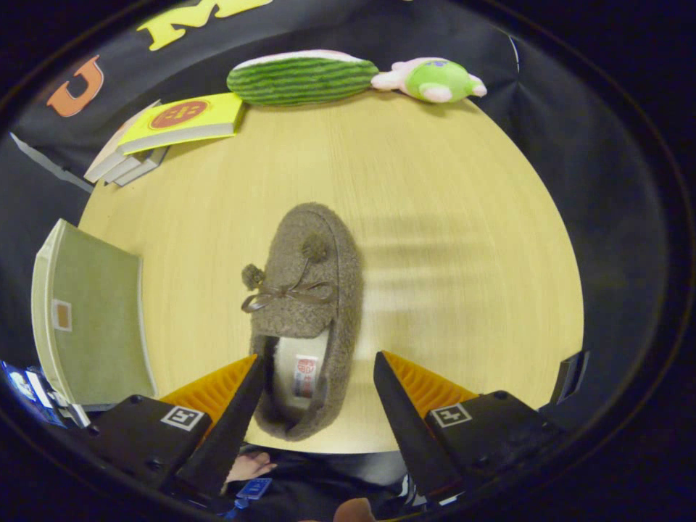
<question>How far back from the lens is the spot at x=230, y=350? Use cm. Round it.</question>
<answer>22</answer>
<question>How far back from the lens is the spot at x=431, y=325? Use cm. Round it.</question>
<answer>21</answer>
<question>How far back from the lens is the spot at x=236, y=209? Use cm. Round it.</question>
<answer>29</answer>
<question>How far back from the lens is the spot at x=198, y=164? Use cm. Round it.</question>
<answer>34</answer>
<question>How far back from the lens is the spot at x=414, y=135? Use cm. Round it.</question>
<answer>32</answer>
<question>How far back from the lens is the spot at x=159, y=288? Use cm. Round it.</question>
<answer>26</answer>
